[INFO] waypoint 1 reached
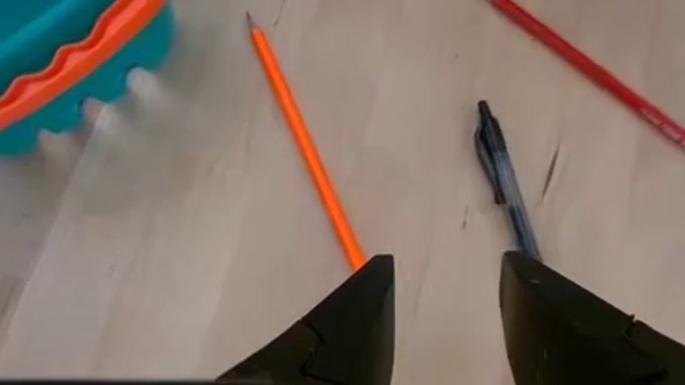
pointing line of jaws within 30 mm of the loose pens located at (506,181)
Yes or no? No
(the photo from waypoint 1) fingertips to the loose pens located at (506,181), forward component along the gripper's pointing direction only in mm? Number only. 155
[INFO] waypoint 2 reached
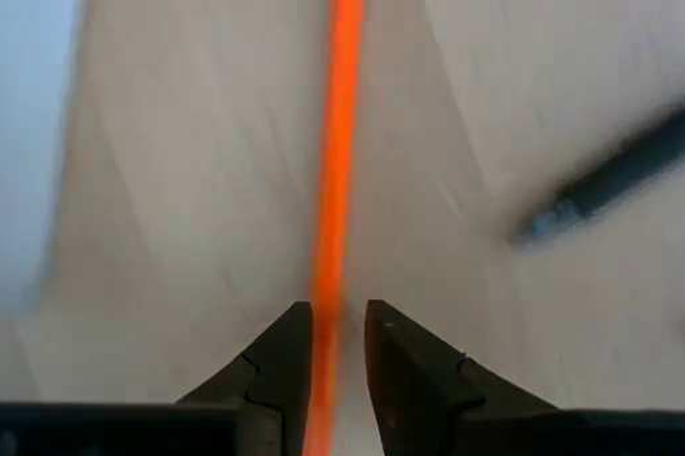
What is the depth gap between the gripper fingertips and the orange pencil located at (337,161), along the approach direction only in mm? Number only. 20
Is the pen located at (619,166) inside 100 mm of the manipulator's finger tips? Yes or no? Yes
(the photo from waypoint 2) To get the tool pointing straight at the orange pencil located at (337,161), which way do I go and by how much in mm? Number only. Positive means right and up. +0, +37
